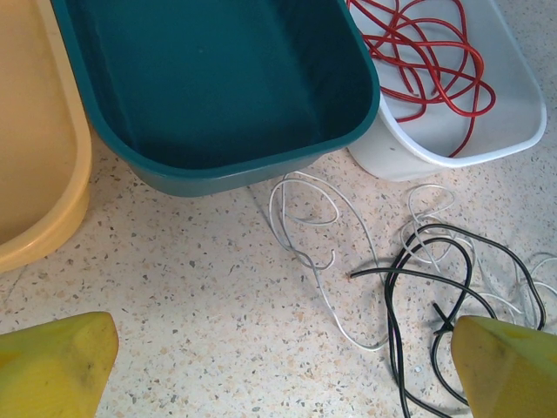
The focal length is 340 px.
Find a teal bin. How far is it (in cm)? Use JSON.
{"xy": [215, 95], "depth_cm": 24.2}
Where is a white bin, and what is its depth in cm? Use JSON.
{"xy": [405, 151], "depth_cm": 21.4}
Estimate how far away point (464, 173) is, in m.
0.305
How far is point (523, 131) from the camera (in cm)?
26.2
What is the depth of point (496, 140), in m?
0.278
